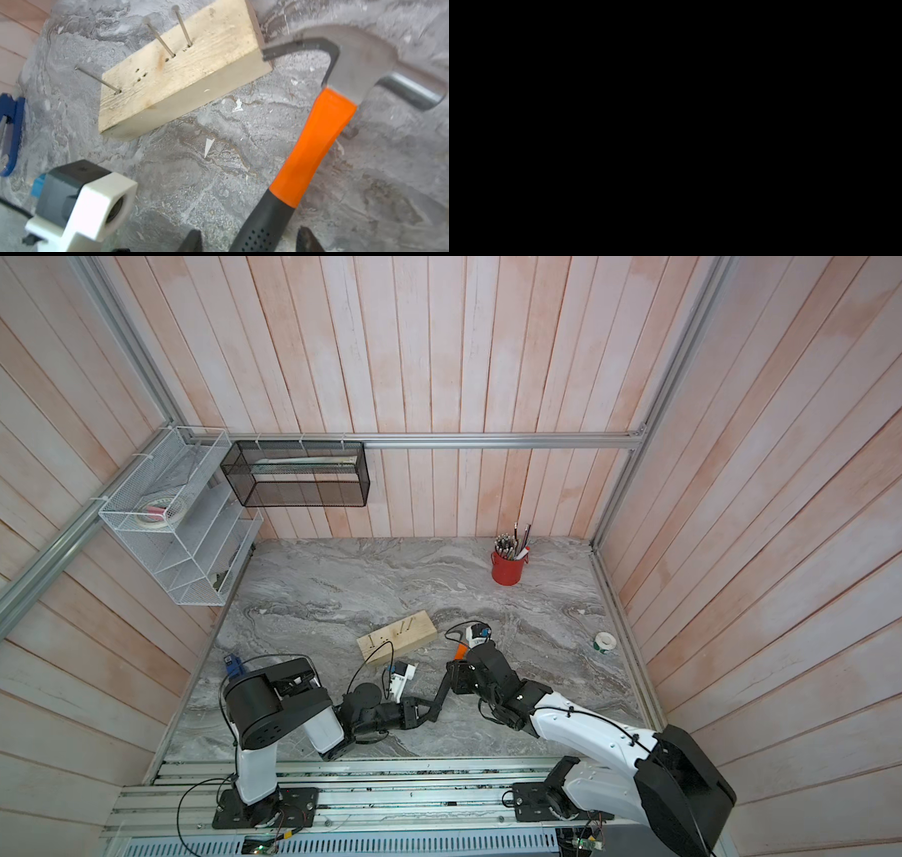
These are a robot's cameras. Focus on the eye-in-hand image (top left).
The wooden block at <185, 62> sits 0.18 m from the gripper's fingertips.
